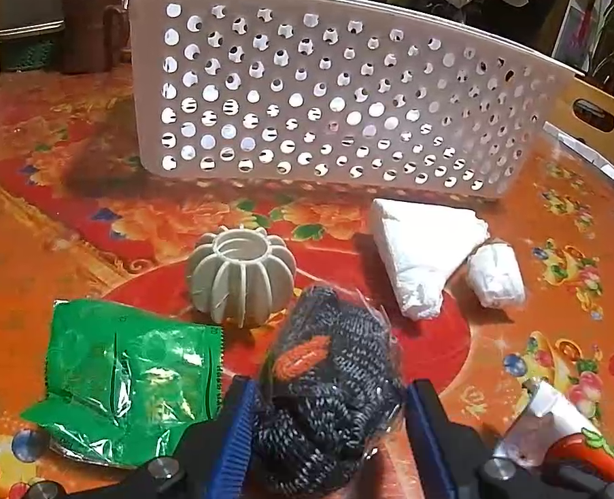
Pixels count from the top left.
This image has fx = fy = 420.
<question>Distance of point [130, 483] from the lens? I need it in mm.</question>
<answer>69</answer>
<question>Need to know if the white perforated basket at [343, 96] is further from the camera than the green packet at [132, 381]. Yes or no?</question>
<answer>yes</answer>
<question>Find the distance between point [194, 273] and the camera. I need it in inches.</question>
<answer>6</answer>
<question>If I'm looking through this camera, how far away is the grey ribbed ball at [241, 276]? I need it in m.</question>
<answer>0.15</answer>
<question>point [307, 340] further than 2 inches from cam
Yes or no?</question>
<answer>yes</answer>
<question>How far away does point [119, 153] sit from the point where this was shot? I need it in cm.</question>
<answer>28</answer>
